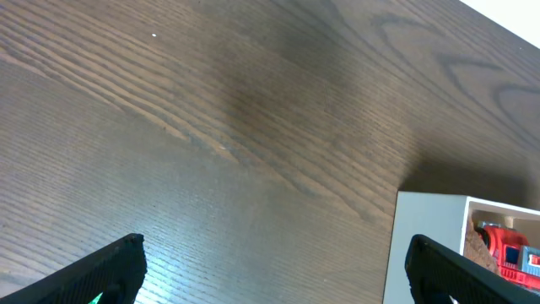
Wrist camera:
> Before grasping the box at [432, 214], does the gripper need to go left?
Nope
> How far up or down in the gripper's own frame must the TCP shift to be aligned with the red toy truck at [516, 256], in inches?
down 6.4
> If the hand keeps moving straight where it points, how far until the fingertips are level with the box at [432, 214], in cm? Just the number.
15.6
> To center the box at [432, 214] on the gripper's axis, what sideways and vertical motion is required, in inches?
right 6.6, down 4.4
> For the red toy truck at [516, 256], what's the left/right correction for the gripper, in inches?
right 10.6
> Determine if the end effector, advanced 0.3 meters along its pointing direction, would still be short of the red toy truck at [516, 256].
Nope
